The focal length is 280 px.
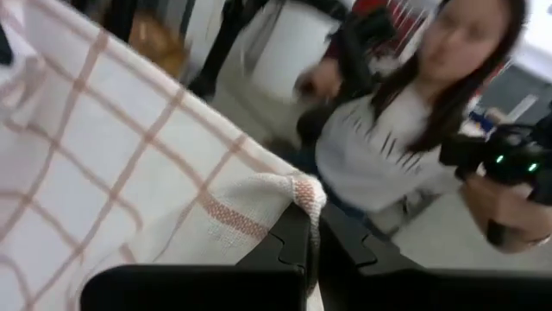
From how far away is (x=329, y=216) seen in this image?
8.3 centimetres

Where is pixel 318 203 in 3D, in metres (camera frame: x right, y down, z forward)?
(0.013, 0.014, 0.090)

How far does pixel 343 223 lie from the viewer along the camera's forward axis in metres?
0.077

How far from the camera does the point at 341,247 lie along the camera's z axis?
0.066m

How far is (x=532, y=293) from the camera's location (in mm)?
34

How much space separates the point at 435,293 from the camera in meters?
0.034

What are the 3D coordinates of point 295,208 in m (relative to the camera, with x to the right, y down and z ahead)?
(0.005, 0.016, 0.089)

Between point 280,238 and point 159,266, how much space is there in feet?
0.121

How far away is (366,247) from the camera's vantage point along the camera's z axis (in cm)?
6.3

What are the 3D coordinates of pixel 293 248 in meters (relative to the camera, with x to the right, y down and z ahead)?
(0.003, 0.020, 0.063)

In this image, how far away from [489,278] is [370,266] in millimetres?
24

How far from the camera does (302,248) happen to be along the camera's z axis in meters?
0.064

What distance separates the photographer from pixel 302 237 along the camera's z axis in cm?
6.9

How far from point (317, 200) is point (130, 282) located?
0.064m

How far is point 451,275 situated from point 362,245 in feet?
0.102

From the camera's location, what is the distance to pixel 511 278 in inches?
1.31

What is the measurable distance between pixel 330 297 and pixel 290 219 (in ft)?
0.080
